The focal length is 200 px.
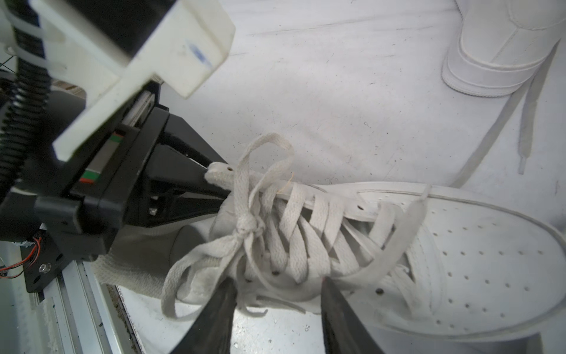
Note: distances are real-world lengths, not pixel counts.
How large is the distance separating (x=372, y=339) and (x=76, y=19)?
13.2 centimetres

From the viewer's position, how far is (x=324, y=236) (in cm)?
12.3

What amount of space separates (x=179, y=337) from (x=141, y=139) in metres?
0.19

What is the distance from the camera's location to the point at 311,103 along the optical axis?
281 mm

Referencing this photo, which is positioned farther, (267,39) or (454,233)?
(267,39)

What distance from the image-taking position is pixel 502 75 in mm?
193

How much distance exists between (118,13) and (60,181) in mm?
65

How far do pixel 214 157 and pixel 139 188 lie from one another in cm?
4.7

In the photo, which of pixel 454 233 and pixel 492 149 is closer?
pixel 454 233

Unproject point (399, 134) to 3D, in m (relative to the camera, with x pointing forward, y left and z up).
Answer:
(0.232, -0.146, 0.045)

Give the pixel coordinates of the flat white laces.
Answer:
(251, 227)

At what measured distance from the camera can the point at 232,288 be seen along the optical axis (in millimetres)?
92

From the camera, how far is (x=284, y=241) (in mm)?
116

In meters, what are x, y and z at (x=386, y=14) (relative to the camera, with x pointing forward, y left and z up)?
(0.322, -0.182, 0.246)

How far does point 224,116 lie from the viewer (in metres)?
0.31

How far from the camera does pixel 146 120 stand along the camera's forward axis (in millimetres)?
117

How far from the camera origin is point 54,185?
0.08 metres

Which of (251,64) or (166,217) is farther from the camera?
(251,64)

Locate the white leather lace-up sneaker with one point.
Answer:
[398,245]
